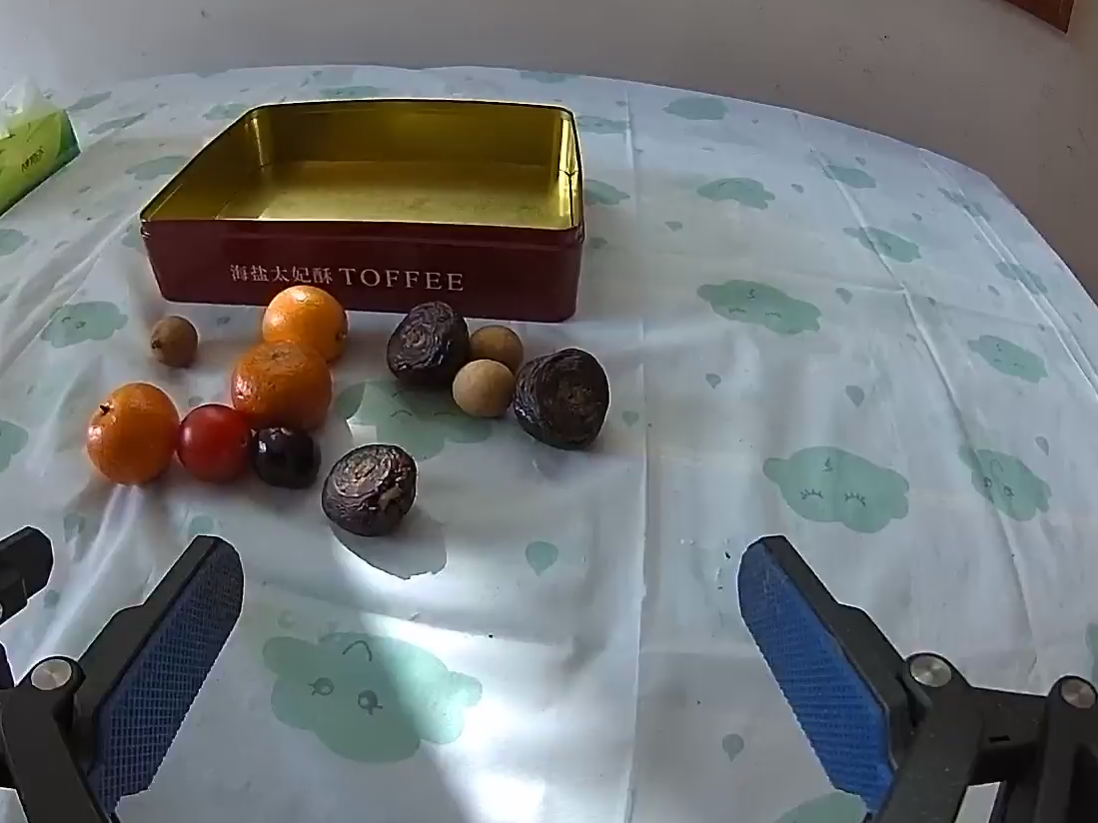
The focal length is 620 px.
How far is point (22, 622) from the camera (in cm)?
17.1
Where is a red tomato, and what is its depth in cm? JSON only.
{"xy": [214, 438], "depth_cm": 21.8}
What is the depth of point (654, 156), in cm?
46.4
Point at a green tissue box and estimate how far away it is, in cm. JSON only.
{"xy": [25, 141], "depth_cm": 42.2}
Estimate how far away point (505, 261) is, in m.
0.284
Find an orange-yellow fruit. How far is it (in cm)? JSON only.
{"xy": [131, 434], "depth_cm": 20.8}
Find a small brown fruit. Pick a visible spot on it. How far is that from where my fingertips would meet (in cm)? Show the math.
Where the fingertips would meet: at (496, 536), depth: about 12.9 cm
Small brown fruit: at (486, 385), depth: about 24.7 cm
Ahead = object depth - fingertip depth = 24.7 - 12.9 = 11.8 cm
Right of the fingertips: about -0.3 cm
Down from the fingertips: about -2.9 cm
Distance = sqrt(ahead^2 + right^2 + down^2) = sqrt(11.8^2 + (-0.3)^2 + (-2.9)^2) = 12.2 cm
